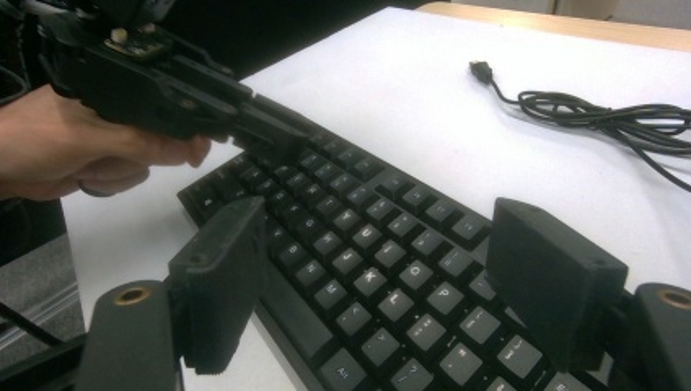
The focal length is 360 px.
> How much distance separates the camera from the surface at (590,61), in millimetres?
328 millimetres
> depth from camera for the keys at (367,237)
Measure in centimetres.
20.3 centimetres
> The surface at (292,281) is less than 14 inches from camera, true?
yes
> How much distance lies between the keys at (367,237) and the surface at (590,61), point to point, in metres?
0.291 metres
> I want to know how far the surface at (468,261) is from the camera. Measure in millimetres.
178 millimetres
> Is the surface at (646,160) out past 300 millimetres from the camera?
no
